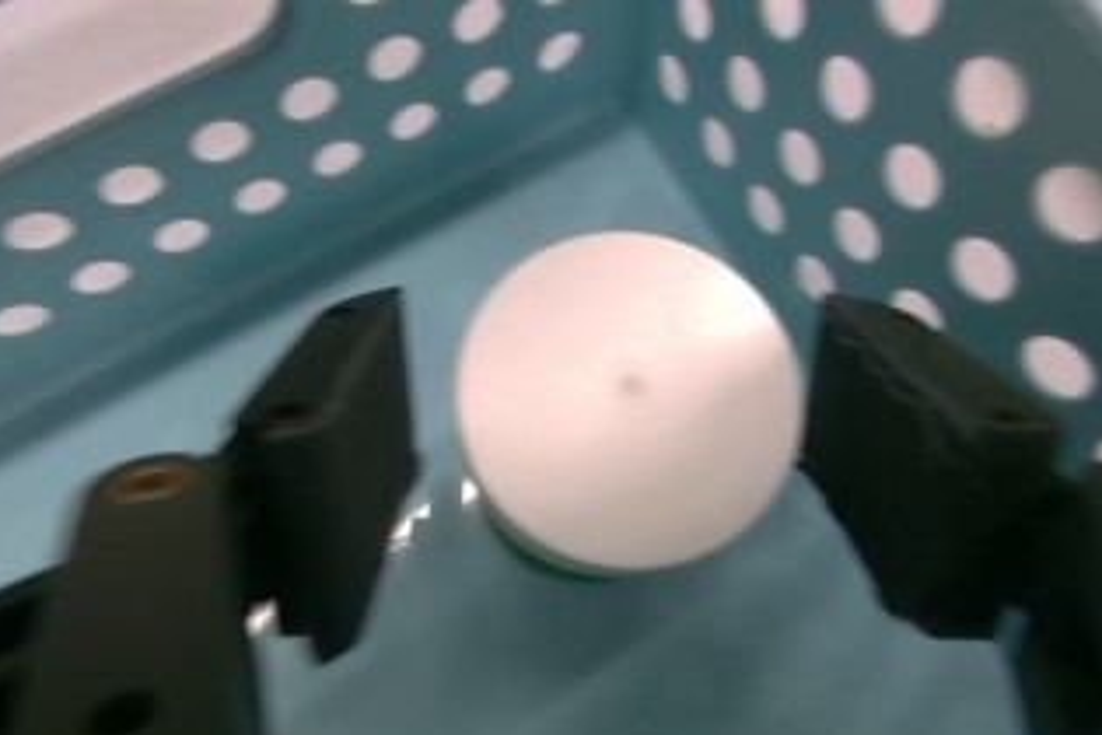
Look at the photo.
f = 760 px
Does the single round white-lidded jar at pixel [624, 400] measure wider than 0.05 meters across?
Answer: Nope
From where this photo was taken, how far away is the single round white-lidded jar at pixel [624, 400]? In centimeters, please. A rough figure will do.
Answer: 9 centimeters
